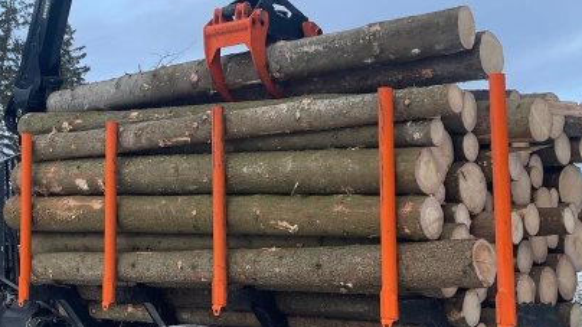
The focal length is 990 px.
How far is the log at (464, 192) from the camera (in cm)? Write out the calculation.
Endpoints: (472, 162), (472, 214)
Actual size ≈ 31.1 cm
Size in the image = 214 - 162 = 52 px
Depth = focal length · actual size / size in the image = 990 · 31.1 / 52 = 592.1 cm
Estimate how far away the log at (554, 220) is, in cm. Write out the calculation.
Endpoints: (539, 220), (576, 220)
Actual size ≈ 23.9 cm
Size in the image = 576 - 539 = 37 px
Depth = focal length · actual size / size in the image = 990 · 23.9 / 37 = 639.5 cm
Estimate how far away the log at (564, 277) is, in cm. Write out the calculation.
Endpoints: (561, 253), (571, 300)
Actual size ≈ 31.8 cm
Size in the image = √((571 - 561)² + (300 - 253)²) = 48 px
Depth = focal length · actual size / size in the image = 990 · 31.8 / 48 = 655.9 cm
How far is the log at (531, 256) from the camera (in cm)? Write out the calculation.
Endpoints: (529, 237), (529, 272)
Actual size ≈ 22.0 cm
Size in the image = 272 - 237 = 35 px
Depth = focal length · actual size / size in the image = 990 · 22.0 / 35 = 622.3 cm
